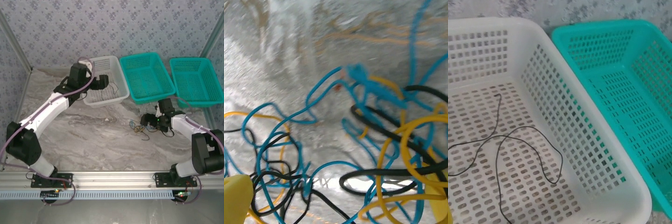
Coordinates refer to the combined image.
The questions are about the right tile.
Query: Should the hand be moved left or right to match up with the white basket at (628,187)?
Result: Right
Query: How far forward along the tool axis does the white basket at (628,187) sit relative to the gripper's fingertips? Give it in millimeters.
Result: 159 mm
